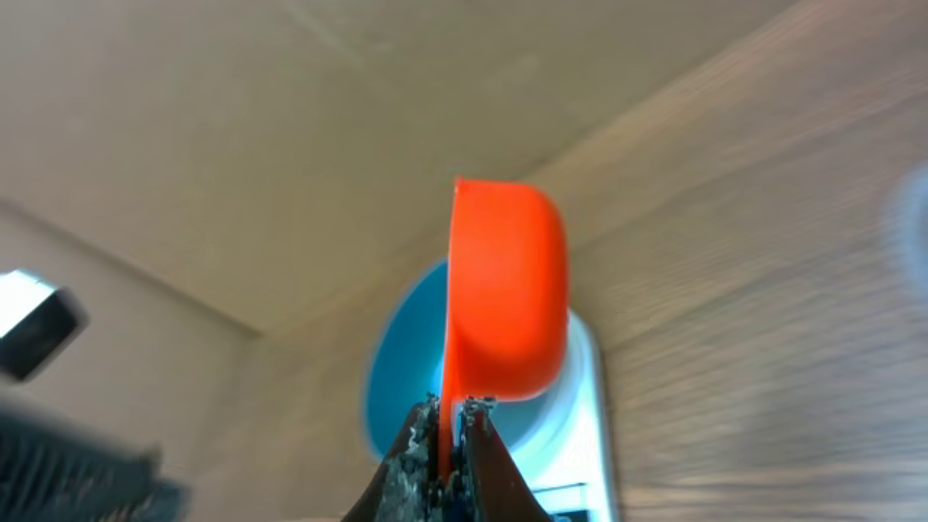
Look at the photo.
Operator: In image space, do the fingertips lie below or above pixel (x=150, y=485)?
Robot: above
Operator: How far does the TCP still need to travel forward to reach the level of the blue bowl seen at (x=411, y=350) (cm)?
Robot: about 27.0 centimeters
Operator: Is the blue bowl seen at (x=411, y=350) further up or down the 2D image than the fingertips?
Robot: up
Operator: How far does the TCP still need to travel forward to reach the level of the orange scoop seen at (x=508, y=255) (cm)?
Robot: about 1.8 centimeters
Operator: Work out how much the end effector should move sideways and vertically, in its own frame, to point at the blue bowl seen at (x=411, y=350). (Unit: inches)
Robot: 1.8 inches to the left; 6.8 inches down
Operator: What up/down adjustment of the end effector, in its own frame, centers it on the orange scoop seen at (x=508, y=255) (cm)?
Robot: 3.1 centimeters up
